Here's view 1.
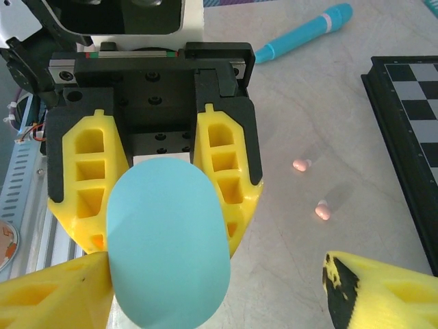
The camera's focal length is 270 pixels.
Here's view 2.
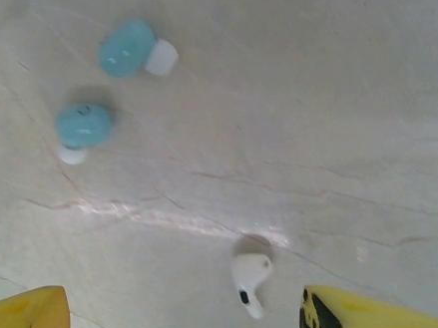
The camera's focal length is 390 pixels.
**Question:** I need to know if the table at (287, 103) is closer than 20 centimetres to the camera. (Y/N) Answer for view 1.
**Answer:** N

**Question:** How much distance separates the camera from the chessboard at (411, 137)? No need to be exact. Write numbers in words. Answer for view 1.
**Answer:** thirty-eight centimetres

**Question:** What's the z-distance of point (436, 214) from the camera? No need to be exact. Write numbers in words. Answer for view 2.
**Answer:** fifteen centimetres

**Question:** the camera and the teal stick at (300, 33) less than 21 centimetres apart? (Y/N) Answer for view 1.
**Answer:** N

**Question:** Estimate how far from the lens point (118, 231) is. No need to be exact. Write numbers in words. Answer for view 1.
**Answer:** nine centimetres

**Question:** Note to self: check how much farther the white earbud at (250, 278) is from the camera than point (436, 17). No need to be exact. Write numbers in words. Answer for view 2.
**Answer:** four centimetres

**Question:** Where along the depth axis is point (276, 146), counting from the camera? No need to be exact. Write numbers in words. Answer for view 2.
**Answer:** fifteen centimetres

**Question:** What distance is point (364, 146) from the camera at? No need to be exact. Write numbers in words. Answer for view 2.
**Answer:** fourteen centimetres

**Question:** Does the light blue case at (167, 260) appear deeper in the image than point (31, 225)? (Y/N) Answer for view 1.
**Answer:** N

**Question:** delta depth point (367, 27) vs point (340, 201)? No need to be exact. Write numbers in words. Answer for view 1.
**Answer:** nineteen centimetres

